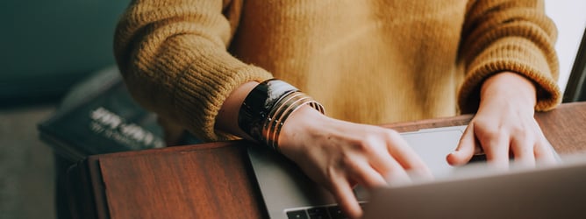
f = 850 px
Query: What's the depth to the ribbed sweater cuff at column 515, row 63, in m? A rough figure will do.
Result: Its depth is about 0.89 m.
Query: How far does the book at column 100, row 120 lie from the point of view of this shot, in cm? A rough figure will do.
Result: Looks like 154 cm.
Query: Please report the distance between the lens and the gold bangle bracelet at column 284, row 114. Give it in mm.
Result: Looks like 792 mm.
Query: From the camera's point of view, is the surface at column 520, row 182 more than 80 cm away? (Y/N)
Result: N
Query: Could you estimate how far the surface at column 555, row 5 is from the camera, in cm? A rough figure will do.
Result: About 120 cm from the camera.
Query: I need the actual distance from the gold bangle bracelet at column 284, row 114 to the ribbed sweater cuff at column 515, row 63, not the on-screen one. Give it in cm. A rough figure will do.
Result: 27 cm or so.
